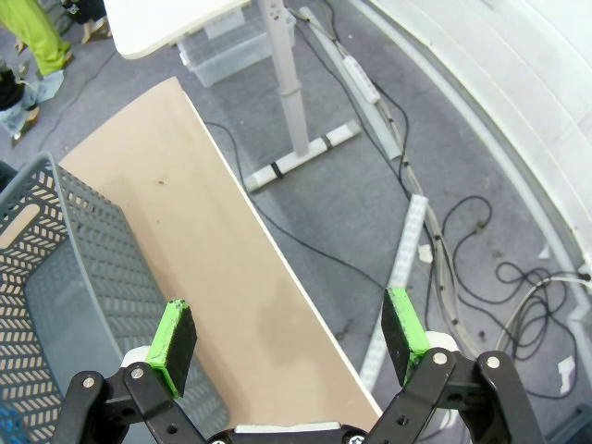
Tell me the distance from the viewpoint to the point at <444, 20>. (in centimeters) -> 108.9 cm
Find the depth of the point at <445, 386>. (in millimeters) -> 81 mm
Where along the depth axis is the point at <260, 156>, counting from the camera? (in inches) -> 52.5 in
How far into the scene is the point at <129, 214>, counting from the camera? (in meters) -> 0.351 m
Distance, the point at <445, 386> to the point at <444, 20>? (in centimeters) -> 146.4 cm
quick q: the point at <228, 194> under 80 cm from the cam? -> Yes
